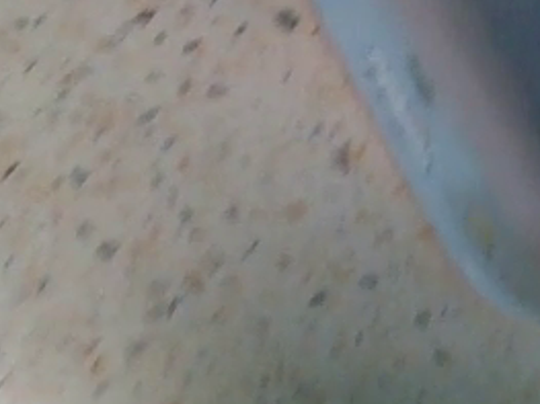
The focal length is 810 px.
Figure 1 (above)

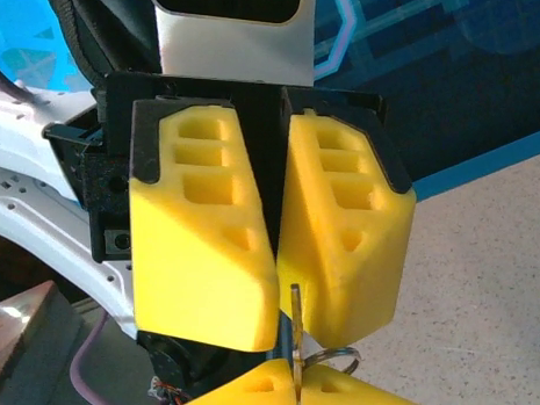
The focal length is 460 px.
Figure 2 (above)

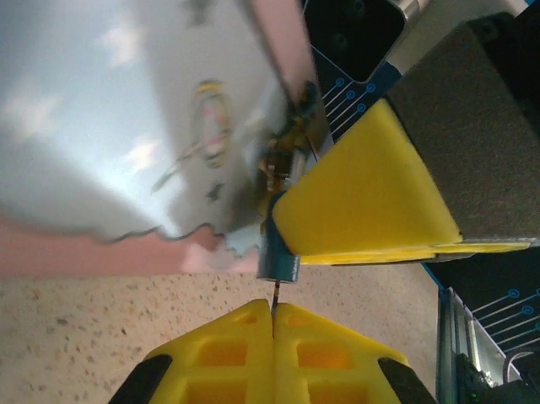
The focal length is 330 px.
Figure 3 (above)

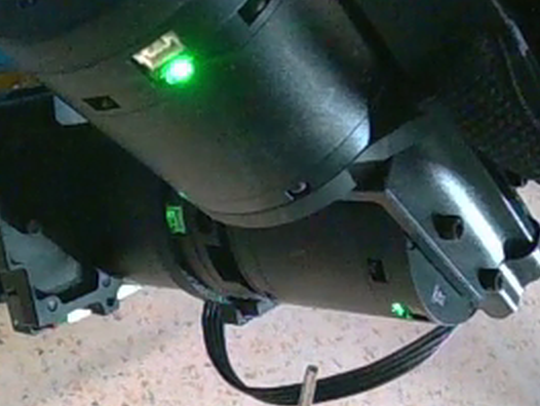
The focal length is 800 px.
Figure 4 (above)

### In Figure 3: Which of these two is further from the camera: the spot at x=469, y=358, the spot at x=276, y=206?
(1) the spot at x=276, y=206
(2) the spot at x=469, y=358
(2) the spot at x=469, y=358

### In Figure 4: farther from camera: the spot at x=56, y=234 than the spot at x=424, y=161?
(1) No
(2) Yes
(2) Yes

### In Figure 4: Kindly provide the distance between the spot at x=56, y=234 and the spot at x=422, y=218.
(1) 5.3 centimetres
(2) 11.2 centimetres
(2) 11.2 centimetres

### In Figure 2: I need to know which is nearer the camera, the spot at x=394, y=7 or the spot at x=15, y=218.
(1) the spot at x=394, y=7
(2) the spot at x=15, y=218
(2) the spot at x=15, y=218

